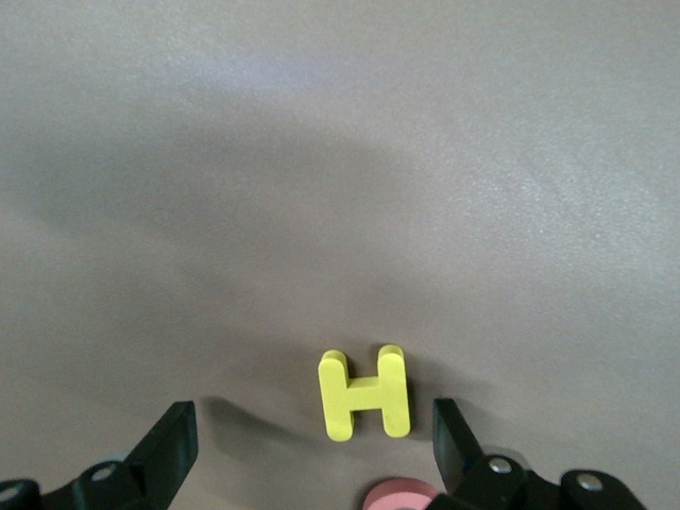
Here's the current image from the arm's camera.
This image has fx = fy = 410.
measured depth of pixel (592, 45) - 12.4 centimetres
pixel (612, 17) distance from viewpoint - 12.2 centimetres
pixel (628, 141) distance from lens - 12.8 centimetres
pixel (613, 123) depth from viewpoint - 12.7 centimetres
distance camera to pixel (587, 232) - 13.4 centimetres
estimated depth of pixel (19, 154) - 14.1 centimetres
estimated depth of pixel (611, 278) - 13.6 centimetres
